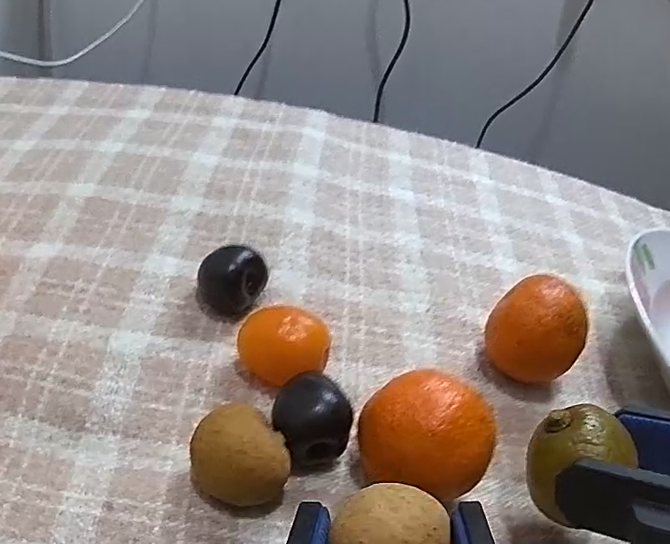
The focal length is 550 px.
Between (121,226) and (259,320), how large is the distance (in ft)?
0.275

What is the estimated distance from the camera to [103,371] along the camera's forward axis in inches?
6.09

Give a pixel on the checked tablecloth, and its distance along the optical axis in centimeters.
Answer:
(48,498), 11.9 centimeters

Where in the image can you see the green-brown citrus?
(568, 449)

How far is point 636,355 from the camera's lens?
218 millimetres

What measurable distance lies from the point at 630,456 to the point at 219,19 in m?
0.463

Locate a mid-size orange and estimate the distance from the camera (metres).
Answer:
[427, 436], 0.126 metres

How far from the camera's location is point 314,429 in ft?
0.446

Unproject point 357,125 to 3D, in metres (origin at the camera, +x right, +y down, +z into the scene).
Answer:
(0.012, -0.087, 0.314)

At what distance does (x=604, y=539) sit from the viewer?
0.462ft

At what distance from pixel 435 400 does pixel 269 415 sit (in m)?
0.052

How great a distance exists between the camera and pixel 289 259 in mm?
210

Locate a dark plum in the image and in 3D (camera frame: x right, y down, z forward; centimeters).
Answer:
(313, 417), at (-0.6, 3.7, 13.7)

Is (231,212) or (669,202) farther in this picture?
(669,202)

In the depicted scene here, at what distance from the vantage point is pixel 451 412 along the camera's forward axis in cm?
13.0

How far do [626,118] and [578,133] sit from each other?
56mm

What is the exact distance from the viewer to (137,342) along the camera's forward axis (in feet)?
0.543

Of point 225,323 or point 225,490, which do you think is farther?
point 225,323

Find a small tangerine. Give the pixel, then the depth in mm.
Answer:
(283,343), 156 mm

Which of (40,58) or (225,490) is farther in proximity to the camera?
(40,58)

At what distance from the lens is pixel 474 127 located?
0.514m

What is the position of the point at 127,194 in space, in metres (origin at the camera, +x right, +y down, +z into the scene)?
(-0.088, -0.036, 0.221)
